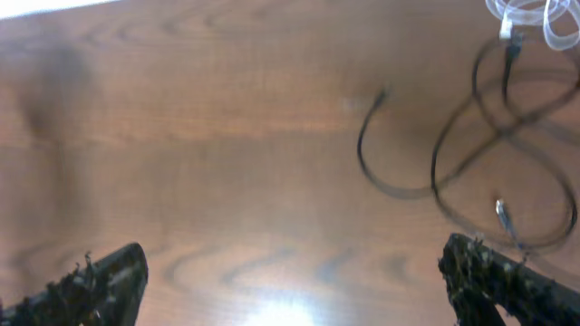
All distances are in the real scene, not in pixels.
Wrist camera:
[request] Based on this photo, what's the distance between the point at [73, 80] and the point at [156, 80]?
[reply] 20.2 centimeters
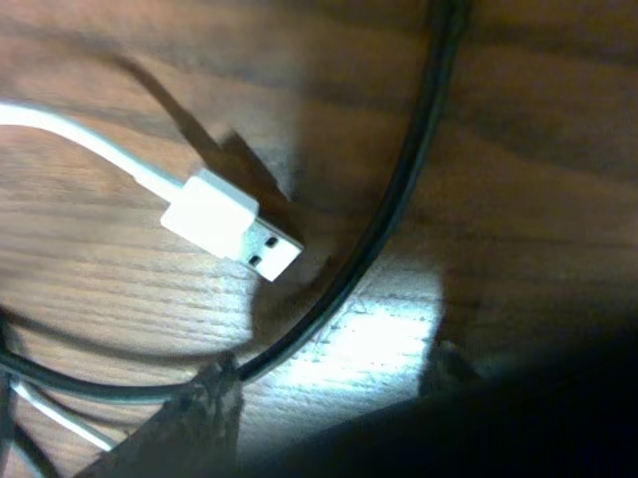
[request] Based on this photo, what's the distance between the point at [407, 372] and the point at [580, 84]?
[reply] 6.8 centimeters
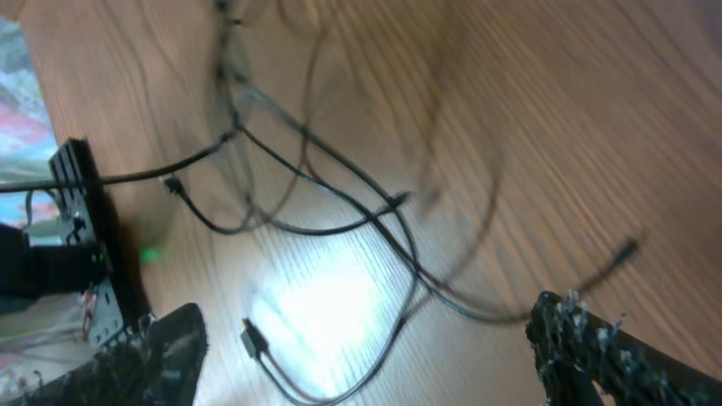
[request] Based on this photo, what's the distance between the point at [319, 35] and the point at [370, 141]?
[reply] 13.6 centimeters
